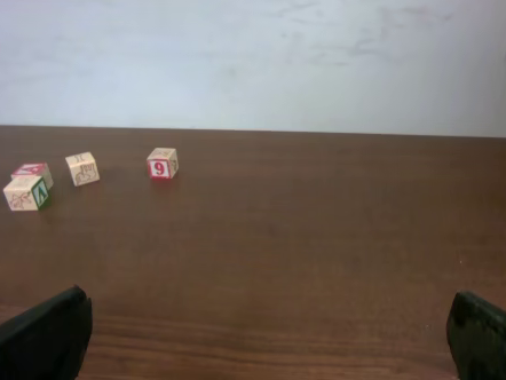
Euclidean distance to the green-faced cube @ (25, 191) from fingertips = 0.413 meters
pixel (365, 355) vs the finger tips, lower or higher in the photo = lower
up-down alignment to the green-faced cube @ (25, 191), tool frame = down 0.117 meters
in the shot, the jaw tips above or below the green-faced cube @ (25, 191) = below
